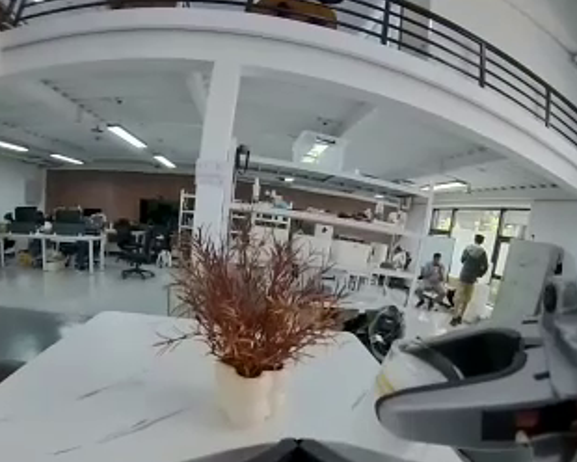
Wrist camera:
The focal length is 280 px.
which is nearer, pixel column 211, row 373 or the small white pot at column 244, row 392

small white pot at column 244, row 392

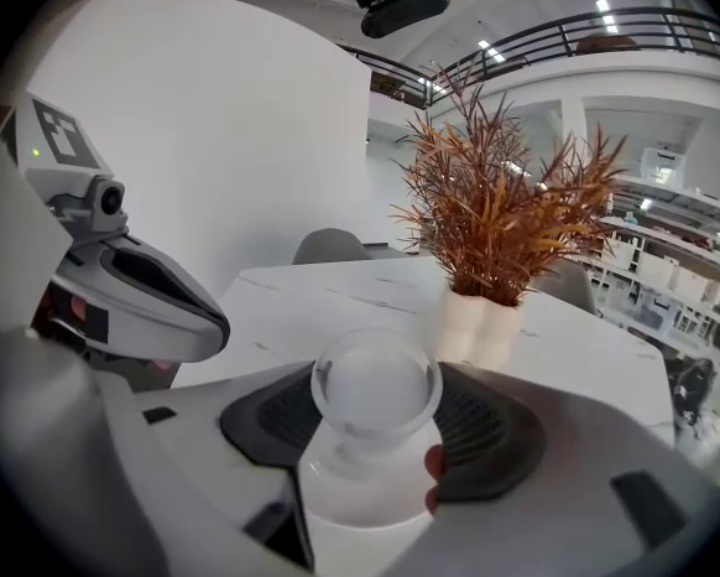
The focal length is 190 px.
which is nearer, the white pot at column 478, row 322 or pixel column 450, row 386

pixel column 450, row 386

